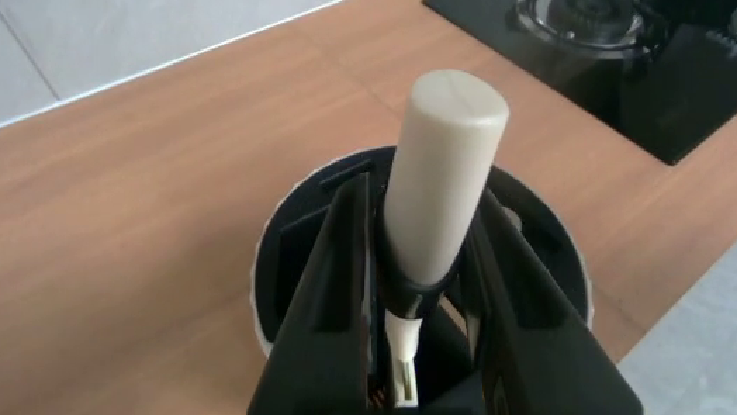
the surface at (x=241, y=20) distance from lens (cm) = 64
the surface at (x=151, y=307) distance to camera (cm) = 39
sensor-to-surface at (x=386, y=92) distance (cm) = 59
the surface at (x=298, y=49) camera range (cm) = 64
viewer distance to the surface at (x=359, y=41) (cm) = 66
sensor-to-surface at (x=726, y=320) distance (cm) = 125
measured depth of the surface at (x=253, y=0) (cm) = 64
